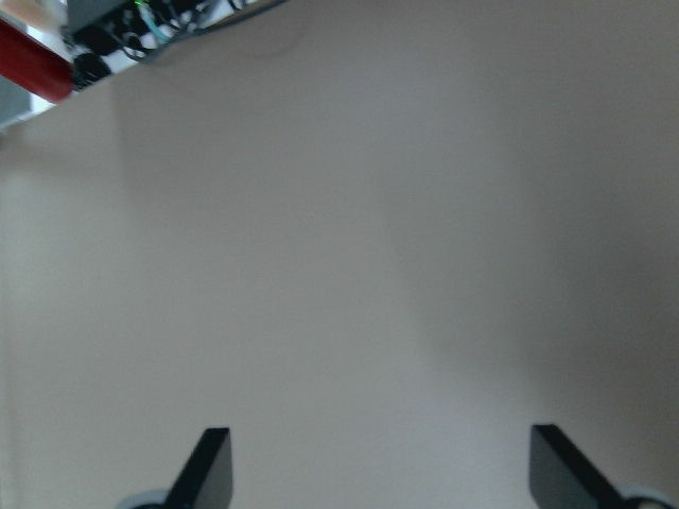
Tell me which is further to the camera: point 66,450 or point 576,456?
point 66,450

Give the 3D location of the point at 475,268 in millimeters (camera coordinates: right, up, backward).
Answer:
(98, -8, -358)

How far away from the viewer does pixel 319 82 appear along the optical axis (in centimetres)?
44.7

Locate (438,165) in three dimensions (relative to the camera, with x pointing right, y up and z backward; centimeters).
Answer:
(7.8, 7.2, -39.0)

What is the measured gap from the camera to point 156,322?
16.89 inches

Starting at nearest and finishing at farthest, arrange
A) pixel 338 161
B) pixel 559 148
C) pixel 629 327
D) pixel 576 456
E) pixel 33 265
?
pixel 576 456, pixel 629 327, pixel 559 148, pixel 338 161, pixel 33 265

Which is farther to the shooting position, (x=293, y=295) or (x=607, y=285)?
(x=293, y=295)

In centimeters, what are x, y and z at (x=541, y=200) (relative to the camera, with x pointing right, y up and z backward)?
(14.6, 4.1, -35.9)

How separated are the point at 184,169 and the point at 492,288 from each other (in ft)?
0.977

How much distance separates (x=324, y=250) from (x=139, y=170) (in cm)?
21.6

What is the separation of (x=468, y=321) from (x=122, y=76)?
1.429 ft

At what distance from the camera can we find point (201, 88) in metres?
0.484

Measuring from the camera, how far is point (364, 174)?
406 millimetres

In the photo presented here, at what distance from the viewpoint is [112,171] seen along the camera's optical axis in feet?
1.610

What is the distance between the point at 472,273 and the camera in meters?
0.358

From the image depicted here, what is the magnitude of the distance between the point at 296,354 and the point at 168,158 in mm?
235

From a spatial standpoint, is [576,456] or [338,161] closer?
[576,456]

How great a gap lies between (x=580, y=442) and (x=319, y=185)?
26.6cm

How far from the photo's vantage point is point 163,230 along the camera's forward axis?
17.80 inches

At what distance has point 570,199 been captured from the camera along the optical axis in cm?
35.3

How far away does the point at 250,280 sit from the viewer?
408 mm

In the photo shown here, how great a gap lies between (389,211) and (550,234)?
11.8 centimetres

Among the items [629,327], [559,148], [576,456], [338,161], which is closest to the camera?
[576,456]
